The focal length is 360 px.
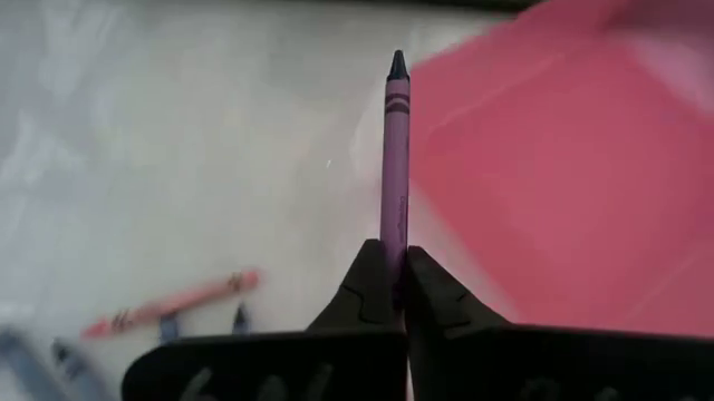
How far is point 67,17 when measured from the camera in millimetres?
287

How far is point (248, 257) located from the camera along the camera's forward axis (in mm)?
213

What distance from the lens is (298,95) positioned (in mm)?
272

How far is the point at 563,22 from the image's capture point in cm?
29.8

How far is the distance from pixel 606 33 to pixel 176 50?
0.358m

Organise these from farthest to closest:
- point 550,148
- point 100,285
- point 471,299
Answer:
point 550,148, point 100,285, point 471,299

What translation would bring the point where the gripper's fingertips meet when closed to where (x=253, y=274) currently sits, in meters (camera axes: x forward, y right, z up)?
(0.099, -0.071, -0.024)

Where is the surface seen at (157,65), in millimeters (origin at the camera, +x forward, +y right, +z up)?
(274, -155, 105)

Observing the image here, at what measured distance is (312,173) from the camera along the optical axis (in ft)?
0.801

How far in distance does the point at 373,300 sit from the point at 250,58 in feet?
0.876

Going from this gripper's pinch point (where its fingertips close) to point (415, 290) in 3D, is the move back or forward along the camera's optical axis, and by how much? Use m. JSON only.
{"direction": "back", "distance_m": 0.032}

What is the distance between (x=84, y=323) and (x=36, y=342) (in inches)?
0.87

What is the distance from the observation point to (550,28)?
0.302 meters

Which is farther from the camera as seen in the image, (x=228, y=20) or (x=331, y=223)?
(x=228, y=20)

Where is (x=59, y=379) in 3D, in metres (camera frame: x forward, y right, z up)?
(0.178, -0.150, -0.089)

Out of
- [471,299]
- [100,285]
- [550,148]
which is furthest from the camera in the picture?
[550,148]

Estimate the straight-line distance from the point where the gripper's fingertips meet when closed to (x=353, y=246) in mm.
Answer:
113

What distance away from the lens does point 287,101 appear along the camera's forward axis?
10.58 inches

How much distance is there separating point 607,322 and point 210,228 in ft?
0.809

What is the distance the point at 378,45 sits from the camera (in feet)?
0.970

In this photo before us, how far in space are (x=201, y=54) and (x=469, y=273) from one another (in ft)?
0.848

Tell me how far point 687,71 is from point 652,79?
0.033 meters

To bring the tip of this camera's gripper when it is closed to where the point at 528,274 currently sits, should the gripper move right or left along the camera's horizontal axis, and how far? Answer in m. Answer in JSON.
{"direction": "right", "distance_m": 0.094}

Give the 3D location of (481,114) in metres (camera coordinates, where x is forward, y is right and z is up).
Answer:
(0.271, 0.093, 0.066)

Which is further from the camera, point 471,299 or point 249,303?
point 249,303

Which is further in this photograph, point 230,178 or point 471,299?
point 230,178

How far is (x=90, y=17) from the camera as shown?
0.951 feet
